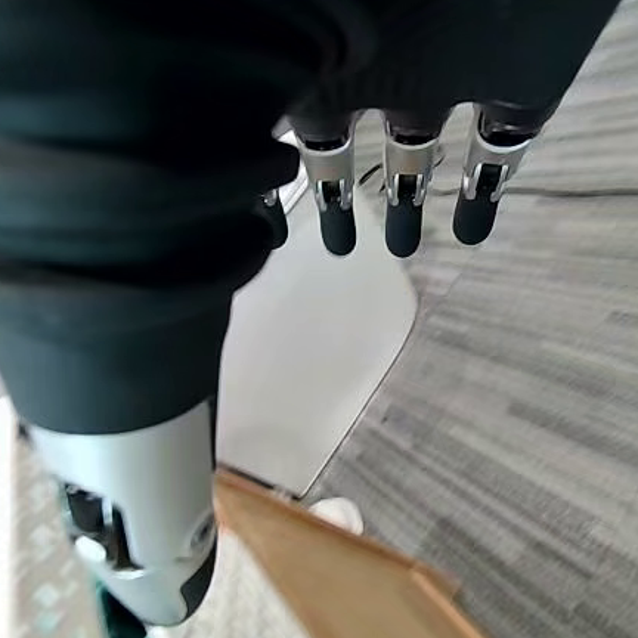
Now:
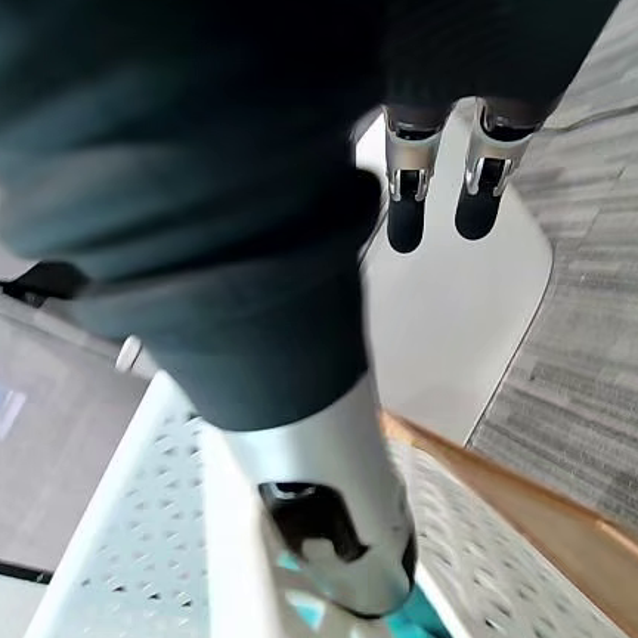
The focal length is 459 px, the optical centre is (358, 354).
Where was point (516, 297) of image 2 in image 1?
[380, 341]
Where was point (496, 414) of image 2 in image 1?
[349, 450]
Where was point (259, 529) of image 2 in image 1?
moved
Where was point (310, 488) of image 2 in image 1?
moved
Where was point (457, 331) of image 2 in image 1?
[321, 367]
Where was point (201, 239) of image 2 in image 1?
on the gripper
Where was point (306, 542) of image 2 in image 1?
moved
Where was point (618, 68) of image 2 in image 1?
hidden
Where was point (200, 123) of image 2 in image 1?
on the gripper
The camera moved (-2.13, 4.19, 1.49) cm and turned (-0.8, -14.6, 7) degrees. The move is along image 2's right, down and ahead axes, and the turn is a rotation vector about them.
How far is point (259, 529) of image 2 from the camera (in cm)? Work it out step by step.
Same point in image 1: it moved, so can't triangulate
Depth ≈ 7.9 cm
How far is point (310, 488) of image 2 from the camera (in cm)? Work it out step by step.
Same point in image 1: it moved, so can't triangulate
Depth ≈ 7.8 cm
